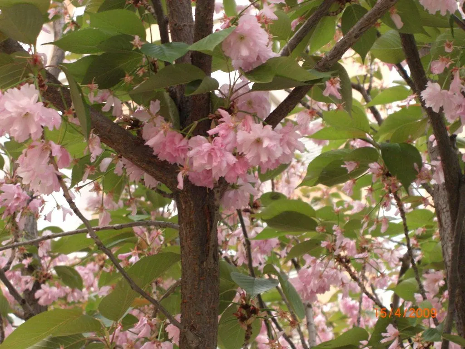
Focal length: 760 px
(1) Which has more distance from the camera: the tree branch at (436,125) or the drooping flower cluster at (223,150)?
Solution: The farther one is the tree branch.
(2) Which has more distance from the camera: the green leaf at (283,71) or point (225,296)?
Solution: The farther one is point (225,296).
(3) Which has more distance from the camera: point (392,39) or point (133,52)?
Solution: The farther one is point (392,39).
(4) Which has more distance from the camera: point (428,32) or the thin twig at (111,255)?
Solution: The farther one is point (428,32).
(5) Between the pink blossom at (248,44) and the tree branch at (436,125), what's the distance? (in cm)
Solution: About 31.6 cm apart.
